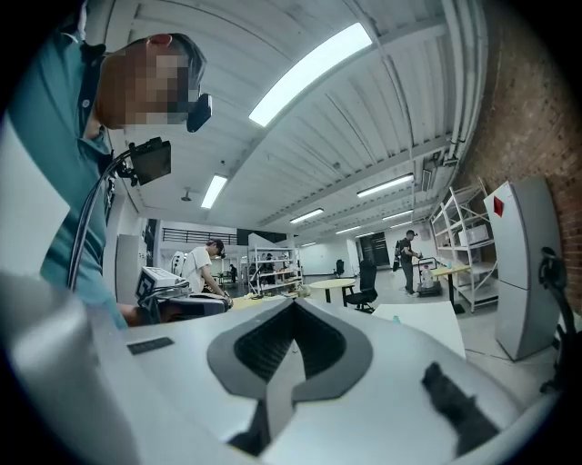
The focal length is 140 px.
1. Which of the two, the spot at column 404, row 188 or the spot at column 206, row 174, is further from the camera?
spot at column 404, row 188
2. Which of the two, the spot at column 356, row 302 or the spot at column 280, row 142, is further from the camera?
spot at column 356, row 302
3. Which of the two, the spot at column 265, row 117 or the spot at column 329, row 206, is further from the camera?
spot at column 329, row 206
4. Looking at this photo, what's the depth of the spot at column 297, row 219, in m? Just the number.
3.96
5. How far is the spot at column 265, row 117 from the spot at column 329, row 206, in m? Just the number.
3.41
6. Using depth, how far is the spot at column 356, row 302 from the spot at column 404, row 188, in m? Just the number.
3.41
